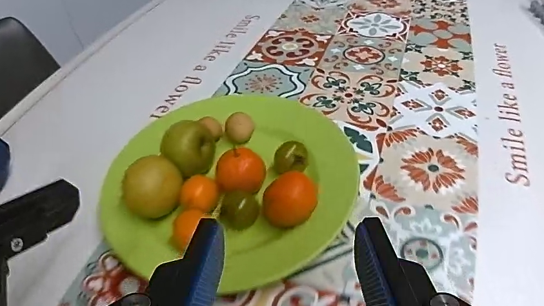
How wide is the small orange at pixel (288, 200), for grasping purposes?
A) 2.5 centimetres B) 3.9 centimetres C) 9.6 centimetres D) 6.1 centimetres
B)
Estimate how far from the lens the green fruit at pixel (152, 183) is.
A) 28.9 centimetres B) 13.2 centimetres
A)
